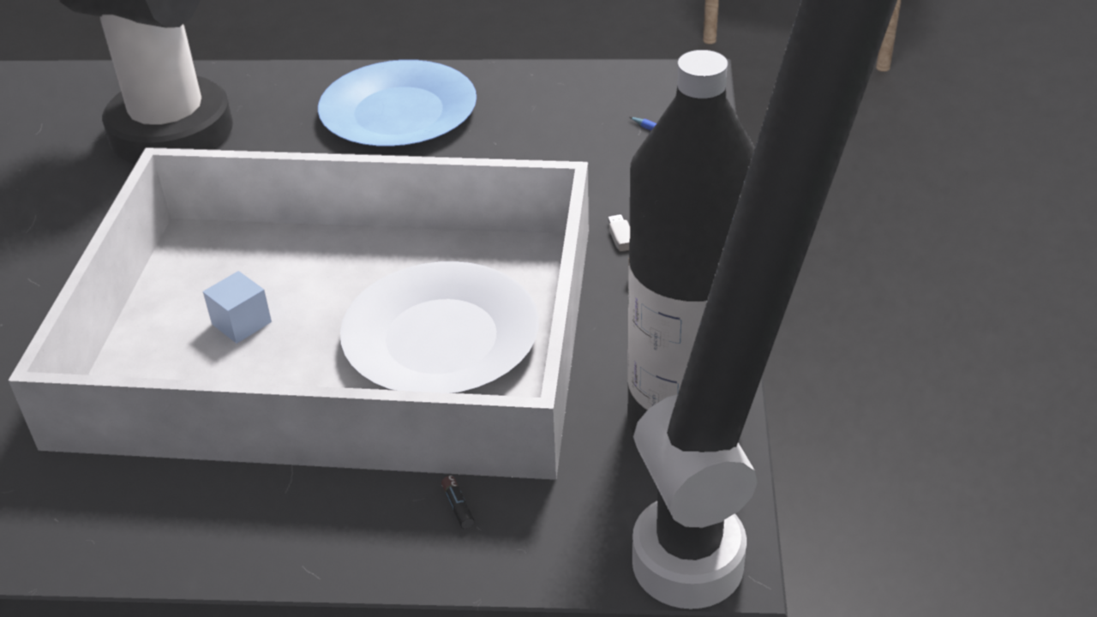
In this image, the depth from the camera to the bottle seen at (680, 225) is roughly 82 centimeters.
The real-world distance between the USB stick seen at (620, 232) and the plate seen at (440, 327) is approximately 19 centimeters.
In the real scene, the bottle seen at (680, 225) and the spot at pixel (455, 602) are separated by 30 centimeters, point to point.
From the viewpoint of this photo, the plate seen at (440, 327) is 107 centimeters away.
